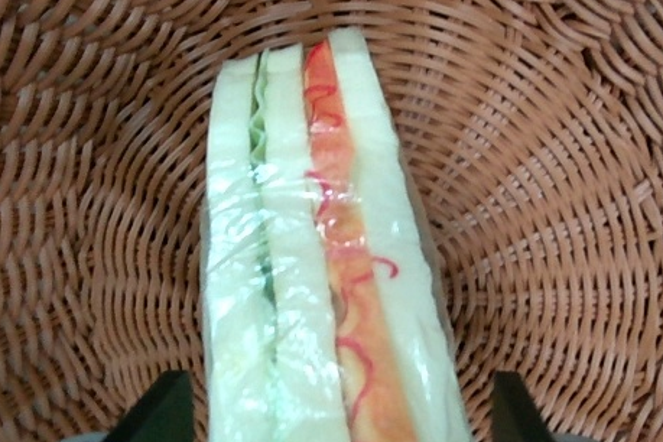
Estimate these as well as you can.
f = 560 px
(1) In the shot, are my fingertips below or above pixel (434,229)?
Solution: Below.
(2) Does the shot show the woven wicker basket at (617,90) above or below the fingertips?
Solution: Above.
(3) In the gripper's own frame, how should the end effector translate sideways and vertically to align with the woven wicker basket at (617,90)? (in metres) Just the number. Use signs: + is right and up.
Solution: (0.091, 0.086)
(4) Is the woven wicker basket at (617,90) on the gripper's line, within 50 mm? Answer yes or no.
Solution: No.
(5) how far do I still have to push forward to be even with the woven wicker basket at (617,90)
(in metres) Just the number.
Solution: 0.042
